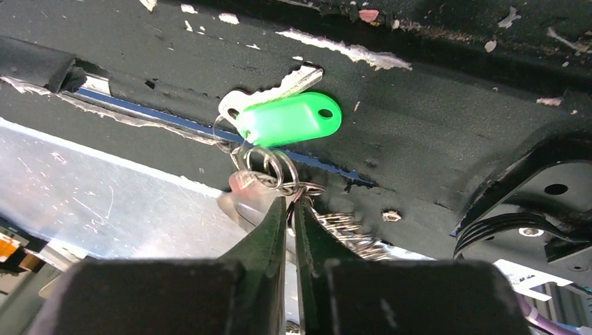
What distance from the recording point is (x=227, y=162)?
163 millimetres

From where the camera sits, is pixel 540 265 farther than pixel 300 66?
Yes

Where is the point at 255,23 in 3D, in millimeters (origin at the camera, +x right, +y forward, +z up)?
(-13, 100, 48)

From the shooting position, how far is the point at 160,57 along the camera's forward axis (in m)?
0.124

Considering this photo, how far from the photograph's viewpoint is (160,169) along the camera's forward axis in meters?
0.196

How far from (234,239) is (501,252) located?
18.7 cm

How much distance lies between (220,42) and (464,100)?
87 millimetres

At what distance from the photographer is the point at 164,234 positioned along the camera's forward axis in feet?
0.998

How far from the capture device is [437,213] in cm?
14.2

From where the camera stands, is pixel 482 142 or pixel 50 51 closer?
pixel 482 142

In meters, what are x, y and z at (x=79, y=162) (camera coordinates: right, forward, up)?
(-0.166, 0.230, 0.005)

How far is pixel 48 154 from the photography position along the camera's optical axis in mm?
237

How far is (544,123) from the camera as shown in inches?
3.79

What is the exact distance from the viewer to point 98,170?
0.231 m

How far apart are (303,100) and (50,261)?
68.3 centimetres

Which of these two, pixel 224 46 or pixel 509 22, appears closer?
pixel 509 22

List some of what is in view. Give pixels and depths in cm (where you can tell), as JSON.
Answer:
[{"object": "green key", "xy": [290, 118], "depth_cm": 12.4}, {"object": "keyring", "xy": [269, 160]}]

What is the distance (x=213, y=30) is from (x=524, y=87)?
0.340 ft
